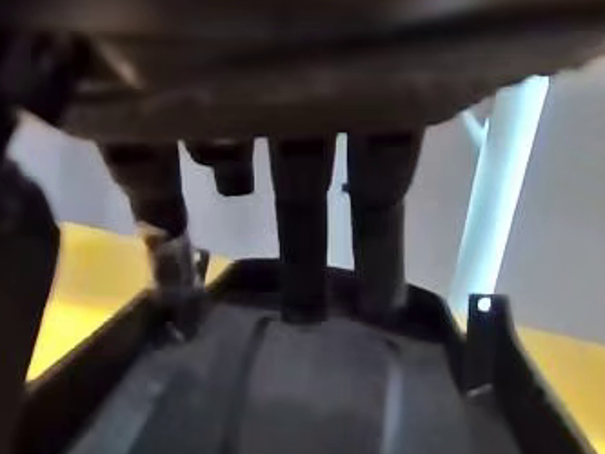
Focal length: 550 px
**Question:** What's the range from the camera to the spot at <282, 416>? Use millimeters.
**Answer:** approximately 206 mm

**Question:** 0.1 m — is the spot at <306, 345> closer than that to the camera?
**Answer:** no

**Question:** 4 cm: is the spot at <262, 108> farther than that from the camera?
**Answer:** yes

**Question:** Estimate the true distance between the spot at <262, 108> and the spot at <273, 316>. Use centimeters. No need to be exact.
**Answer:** approximately 21 cm

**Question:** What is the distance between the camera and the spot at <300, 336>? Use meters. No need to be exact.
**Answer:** approximately 0.26 m

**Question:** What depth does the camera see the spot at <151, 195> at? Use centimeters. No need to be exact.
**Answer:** approximately 15 cm

